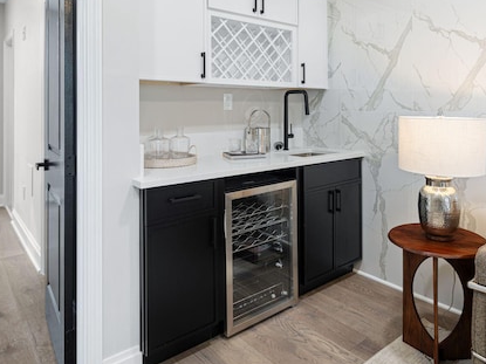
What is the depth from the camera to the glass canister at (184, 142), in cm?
248.4
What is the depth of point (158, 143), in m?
2.395
